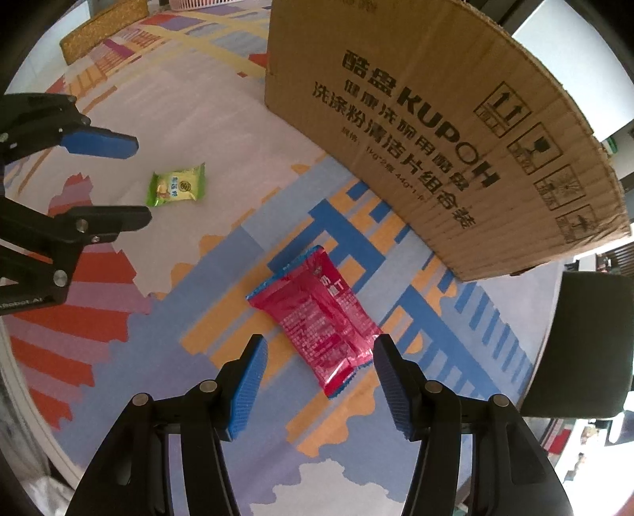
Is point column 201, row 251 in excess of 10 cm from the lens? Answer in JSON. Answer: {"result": true}
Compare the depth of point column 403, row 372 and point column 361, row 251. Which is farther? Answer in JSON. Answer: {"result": "point column 361, row 251"}
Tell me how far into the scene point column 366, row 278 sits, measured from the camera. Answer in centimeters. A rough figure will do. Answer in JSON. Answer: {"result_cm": 16}
